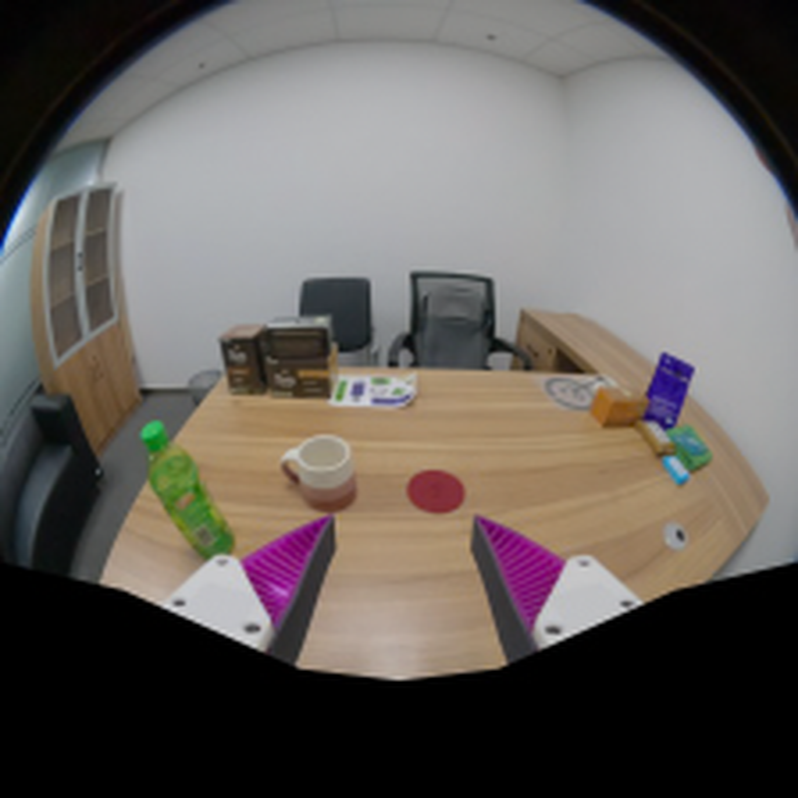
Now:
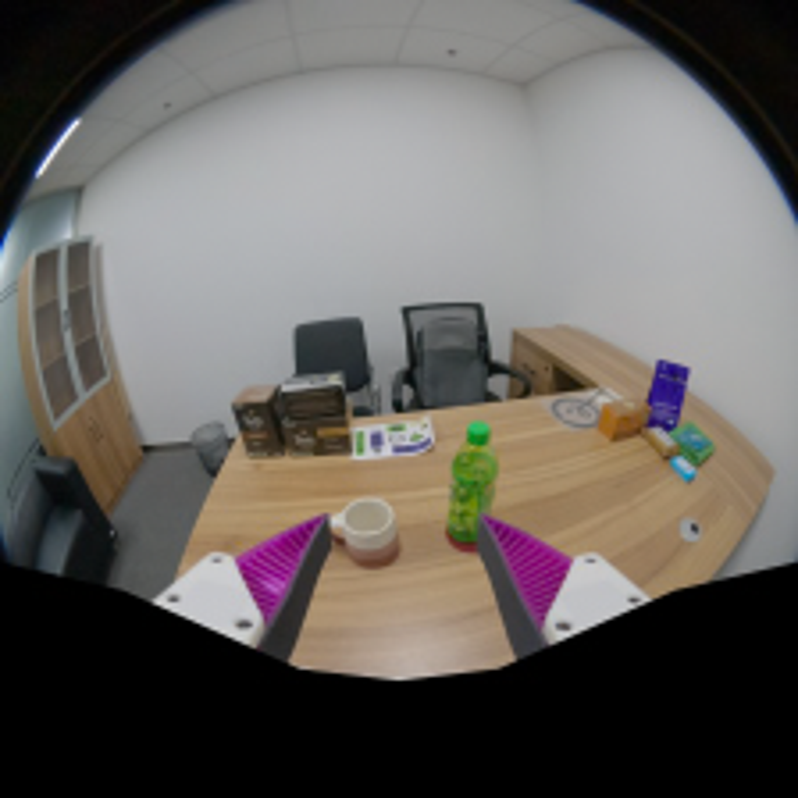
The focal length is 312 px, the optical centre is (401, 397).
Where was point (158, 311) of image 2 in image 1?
[171, 257]
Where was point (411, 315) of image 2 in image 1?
[419, 280]
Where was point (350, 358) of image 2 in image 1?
[354, 317]
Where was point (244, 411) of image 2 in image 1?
[230, 346]
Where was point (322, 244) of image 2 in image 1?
[340, 203]
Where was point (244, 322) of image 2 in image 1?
[254, 273]
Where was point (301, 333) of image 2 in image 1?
[307, 288]
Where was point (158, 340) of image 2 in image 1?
[168, 285]
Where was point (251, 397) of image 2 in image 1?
[238, 333]
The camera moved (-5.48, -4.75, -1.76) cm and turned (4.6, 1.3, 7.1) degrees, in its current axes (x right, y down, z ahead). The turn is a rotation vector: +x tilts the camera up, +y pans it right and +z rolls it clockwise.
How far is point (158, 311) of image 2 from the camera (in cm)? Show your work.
Same point in image 1: (171, 257)
Lens distortion: too large to triangulate
Depth ≈ 151.6 cm
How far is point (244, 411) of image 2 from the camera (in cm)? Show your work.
Same point in image 1: (230, 346)
Lens distortion: too large to triangulate
Depth ≈ 62.0 cm
